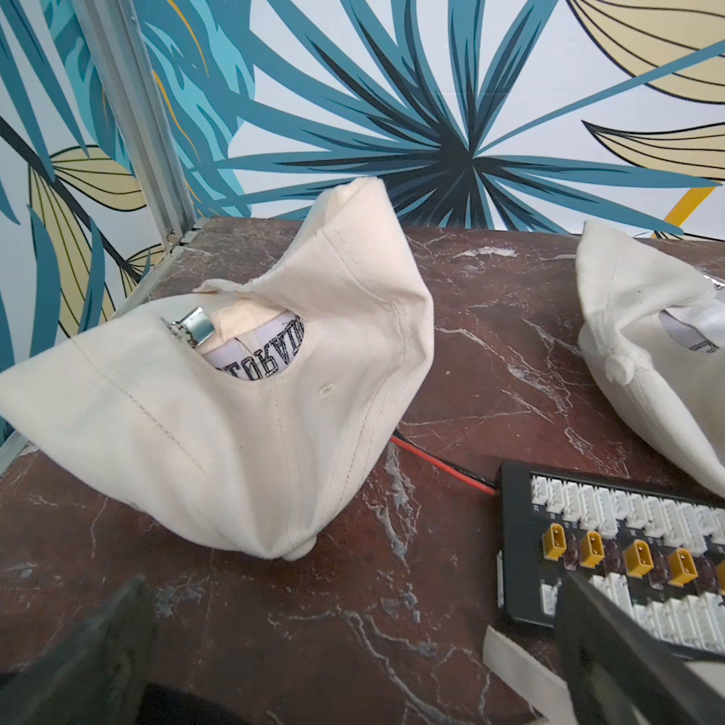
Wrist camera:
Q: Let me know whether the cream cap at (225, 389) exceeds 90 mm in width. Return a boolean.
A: true
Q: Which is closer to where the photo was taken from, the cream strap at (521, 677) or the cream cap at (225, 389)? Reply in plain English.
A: Out of the cream strap at (521, 677) and the cream cap at (225, 389), closest to the camera is the cream strap.
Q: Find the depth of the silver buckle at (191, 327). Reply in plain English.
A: The silver buckle at (191, 327) lies at roughly 238 mm from the camera.
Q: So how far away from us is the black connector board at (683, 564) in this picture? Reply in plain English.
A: Measured from the camera, the black connector board at (683, 564) is 165 mm away.
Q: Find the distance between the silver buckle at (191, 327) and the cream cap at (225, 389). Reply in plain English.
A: Straight-line distance, the silver buckle at (191, 327) to the cream cap at (225, 389): 50 mm.
